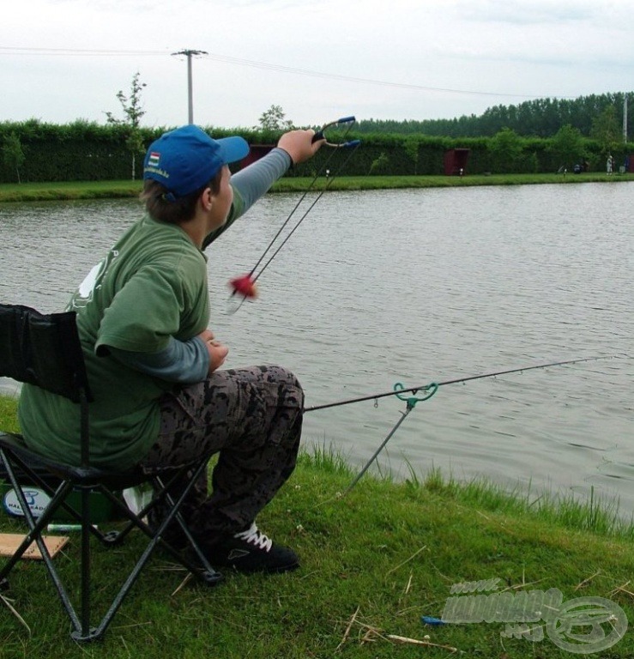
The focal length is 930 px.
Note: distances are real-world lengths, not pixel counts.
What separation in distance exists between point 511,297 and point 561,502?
7.60 meters

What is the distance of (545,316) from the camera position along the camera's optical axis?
1118 cm

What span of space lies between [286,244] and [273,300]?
711 centimetres

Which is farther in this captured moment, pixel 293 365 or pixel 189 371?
pixel 293 365

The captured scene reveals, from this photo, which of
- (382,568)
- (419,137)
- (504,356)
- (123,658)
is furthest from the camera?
(419,137)

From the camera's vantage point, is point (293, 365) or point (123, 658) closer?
point (123, 658)

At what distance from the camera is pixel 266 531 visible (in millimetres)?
3639

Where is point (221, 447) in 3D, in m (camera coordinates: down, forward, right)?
(0.38, 2.96, -0.30)

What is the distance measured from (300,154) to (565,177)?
6070 cm

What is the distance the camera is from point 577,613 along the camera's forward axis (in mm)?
2924

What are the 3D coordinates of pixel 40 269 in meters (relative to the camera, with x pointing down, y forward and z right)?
(-0.99, 15.29, -4.53)

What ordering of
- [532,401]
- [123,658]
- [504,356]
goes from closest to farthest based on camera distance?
[123,658] < [532,401] < [504,356]

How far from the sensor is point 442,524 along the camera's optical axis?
3.69m

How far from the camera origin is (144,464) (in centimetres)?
280

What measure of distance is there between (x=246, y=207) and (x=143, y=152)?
41109 millimetres

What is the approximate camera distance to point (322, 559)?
132 inches

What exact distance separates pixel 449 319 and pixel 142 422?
27.8 ft

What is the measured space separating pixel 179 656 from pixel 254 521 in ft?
2.46

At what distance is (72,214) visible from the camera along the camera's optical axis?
2659cm

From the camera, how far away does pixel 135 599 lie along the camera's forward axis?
306 cm

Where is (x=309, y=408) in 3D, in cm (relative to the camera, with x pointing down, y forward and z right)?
(34, 394, -3)

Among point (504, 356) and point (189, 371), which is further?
point (504, 356)

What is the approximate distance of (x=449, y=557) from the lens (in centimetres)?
336
